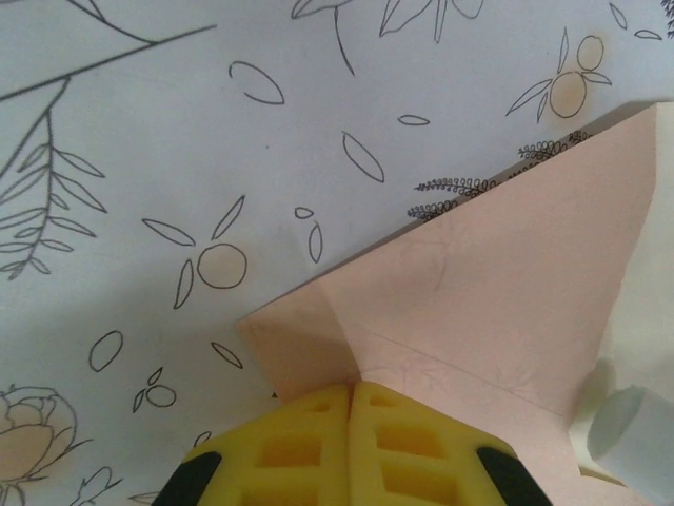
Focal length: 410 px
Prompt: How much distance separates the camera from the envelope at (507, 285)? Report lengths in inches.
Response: 4.0in

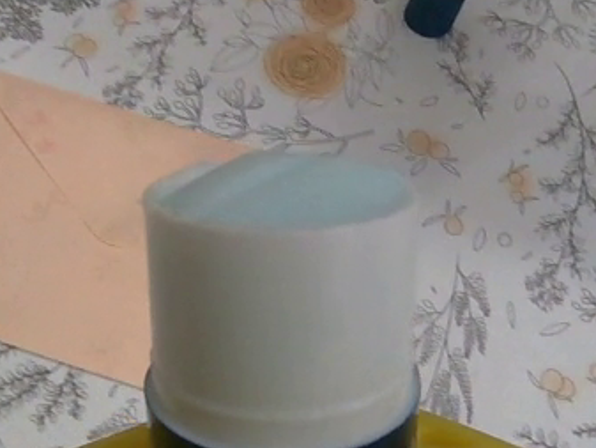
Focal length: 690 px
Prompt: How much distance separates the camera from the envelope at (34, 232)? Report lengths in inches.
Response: 10.7in

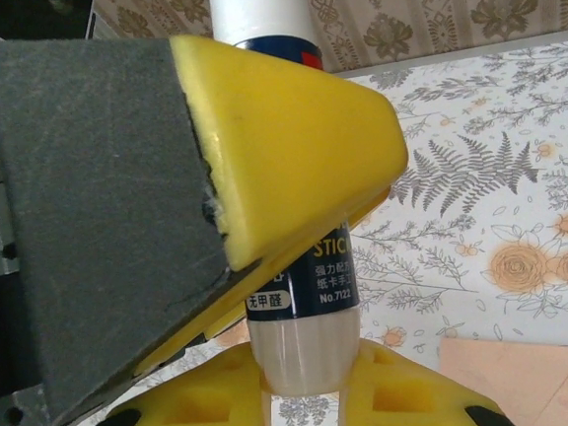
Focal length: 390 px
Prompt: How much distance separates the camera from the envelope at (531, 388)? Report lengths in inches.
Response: 10.3in

